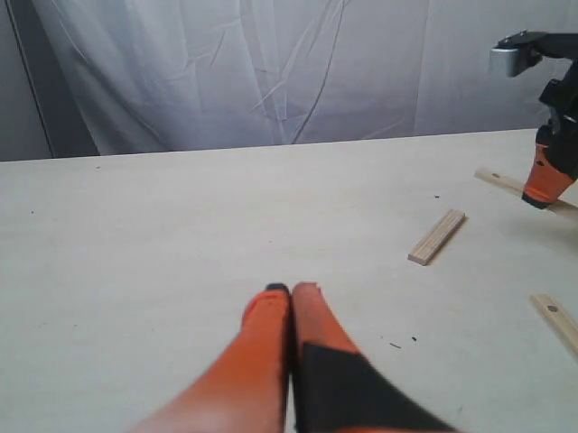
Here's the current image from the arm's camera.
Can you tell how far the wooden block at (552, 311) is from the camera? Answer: ~14.7 inches.
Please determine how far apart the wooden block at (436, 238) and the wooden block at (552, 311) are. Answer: ~5.1 inches.
